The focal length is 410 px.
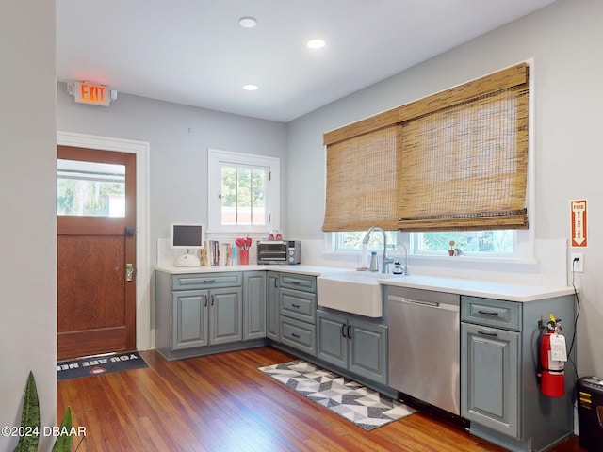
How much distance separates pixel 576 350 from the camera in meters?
2.44

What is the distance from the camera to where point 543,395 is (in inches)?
89.9

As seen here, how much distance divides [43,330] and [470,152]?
281 cm

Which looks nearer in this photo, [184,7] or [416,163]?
[184,7]

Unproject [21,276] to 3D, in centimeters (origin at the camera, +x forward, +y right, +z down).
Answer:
(137, -94, 17)

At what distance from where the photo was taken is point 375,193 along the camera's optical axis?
3.84 meters

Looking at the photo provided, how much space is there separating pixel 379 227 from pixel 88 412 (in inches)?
104

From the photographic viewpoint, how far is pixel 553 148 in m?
2.57

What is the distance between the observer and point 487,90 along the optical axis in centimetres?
288

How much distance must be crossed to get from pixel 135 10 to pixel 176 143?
191cm

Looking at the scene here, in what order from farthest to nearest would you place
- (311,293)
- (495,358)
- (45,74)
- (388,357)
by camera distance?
(311,293) > (388,357) > (495,358) > (45,74)

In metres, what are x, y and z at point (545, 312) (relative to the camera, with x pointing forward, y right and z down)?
(2.30, 1.39, 0.49)

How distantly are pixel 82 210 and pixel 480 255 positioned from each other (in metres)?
3.63

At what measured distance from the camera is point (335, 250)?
4441mm

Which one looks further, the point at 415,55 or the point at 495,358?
the point at 415,55

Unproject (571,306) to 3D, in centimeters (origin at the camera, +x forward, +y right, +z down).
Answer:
(245, 163, 49)

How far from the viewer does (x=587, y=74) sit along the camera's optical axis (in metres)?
2.43

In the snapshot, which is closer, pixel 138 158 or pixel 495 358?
pixel 495 358

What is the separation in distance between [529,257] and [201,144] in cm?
348

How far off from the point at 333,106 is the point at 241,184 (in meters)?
1.42

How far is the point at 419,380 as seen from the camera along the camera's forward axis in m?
2.69

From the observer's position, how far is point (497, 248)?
2902 mm

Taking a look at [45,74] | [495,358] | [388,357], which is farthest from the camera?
[388,357]
